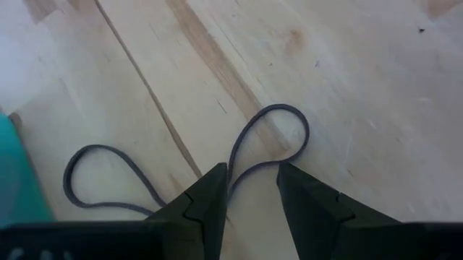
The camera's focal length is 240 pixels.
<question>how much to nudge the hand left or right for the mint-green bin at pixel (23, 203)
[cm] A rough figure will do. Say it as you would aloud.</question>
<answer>Twelve centimetres to the left</answer>
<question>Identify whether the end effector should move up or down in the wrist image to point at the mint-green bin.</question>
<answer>Down</answer>
